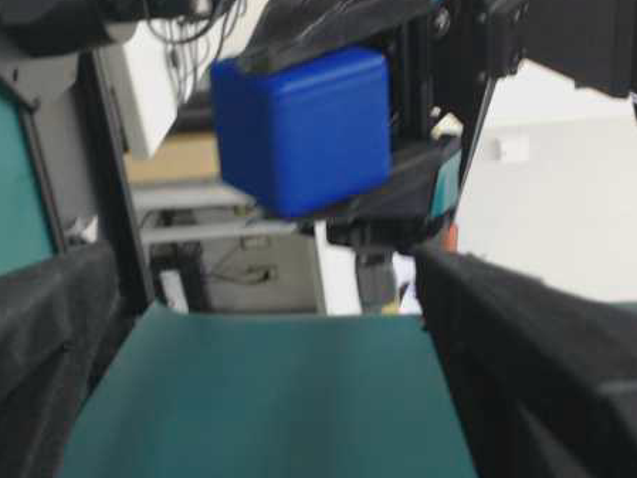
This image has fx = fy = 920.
Query: Would you say the block at (302, 129) sits under 0.4 meters away from the camera? Yes or no?
Result: yes
Query: What's the straight distance from pixel (402, 437) over to the block at (302, 129) in meters? Leave out the unit.
Result: 0.52
Query: Tell me the distance from the viewpoint to pixel (610, 372). In meters, please. Leave out the unit.
Result: 0.09
Query: Find the distance between pixel (565, 195) and pixel (368, 282). In meters, please. Leave out the unit.
Result: 0.77
Query: Compare the depth of pixel (400, 95) and pixel (534, 117); which is closer to the camera?
Result: pixel (400, 95)
Query: Relative to pixel (197, 143), how far back does pixel (368, 282) sit in meters? Leave out the unit.
Result: 0.36
